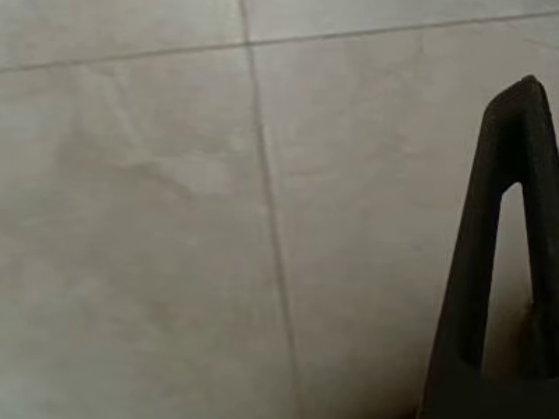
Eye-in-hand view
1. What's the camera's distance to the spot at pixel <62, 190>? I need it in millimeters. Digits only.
675
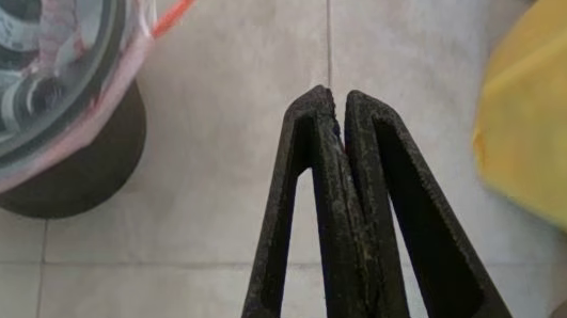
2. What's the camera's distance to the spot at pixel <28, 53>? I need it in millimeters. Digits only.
629
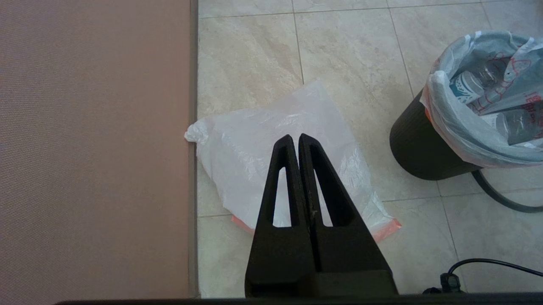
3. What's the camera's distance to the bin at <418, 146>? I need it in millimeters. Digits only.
590
